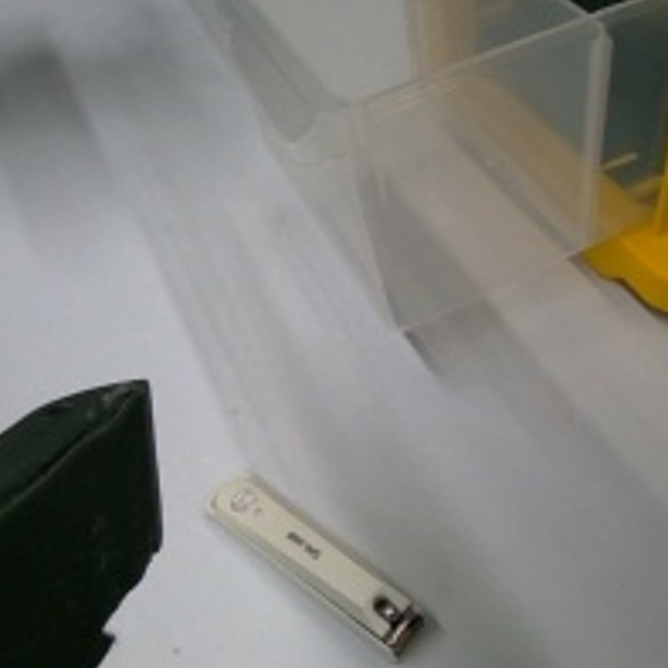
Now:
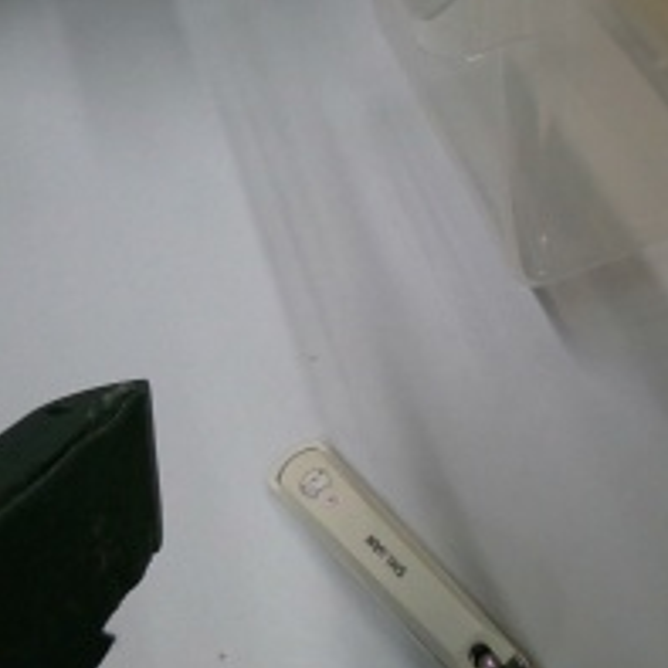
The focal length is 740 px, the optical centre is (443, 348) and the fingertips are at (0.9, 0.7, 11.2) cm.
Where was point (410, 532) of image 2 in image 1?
[322, 526]
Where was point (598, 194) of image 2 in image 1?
[440, 253]
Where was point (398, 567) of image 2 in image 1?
[314, 552]
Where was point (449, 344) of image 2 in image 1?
[345, 390]
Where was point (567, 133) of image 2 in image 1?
[419, 213]
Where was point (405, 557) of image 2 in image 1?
[319, 543]
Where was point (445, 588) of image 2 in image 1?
[352, 561]
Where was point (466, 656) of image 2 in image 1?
[371, 607]
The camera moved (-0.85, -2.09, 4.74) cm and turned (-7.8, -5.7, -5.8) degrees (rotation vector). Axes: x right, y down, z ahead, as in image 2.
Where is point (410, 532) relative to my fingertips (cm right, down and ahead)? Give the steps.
In image 1: (322, 526)
Lens distortion: small
Corrected for the turn = (322, 526) rotated by (7.8, 5.7, 5.8) degrees = (387, 412)
Shift in y = 412 − 532 = -120 px
Pixels from centre = 412 − 348 = 64 px
Depth = (focal length × move down − pixels from centre × move ahead) ÷ shift = (740 × (-2.09) − 64 × 4.74) ÷ (-120) = (-1546.6 − 303.36) ÷ (-120) = -1849.96 ÷ (-120) = 15.4 cm
Right of the camera = (x − centre x) × depth ÷ focal length = (410 − 443) × 15.4 ÷ 740 = -0.7 cm
Down from the camera = (y − centre y) × depth ÷ focal length = (532 − 348) × 15.4 ÷ 740 = 3.8 cm
From the fingertips = (right, down, depth) − fingertips = (-0.7, 3.8, 15.4) − (0.9, 0.7, 11.2) = (-1.6, 3.1, 4.2) cm
Between the fingers? no
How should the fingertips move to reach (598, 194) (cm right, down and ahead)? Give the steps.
In image 1: (440, 253)
Lens distortion: small
Corrected for the turn = (440, 253) rotated by (7.8, 5.7, 5.8) degrees = (530, 151)
Shift in x = 530 − 598 = -68 px
Pixels from centre = 530 − 443 = 87 px
Depth = (focal length × move right − pixels from centre × move ahead) ÷ shift = (740 × (-0.85) − 87 × 4.74) ÷ (-68) = (-629 − 412.38) ÷ (-68) = -1041.38 ÷ (-68) = 15.3 cm
Right of the camera = (x − centre x) × depth ÷ focal length = (598 − 443) × 15.3 ÷ 740 = 3.2 cm
Down from the camera = (y − centre y) × depth ÷ focal length = (194 − 348) × 15.3 ÷ 740 = -3.2 cm
From the fingertips = (right, down, depth) − fingertips = (3.2, -3.2, 15.3) − (0.9, 0.7, 11.2) = (2.3, -3.9, 4.1) cm
Between the fingers? no
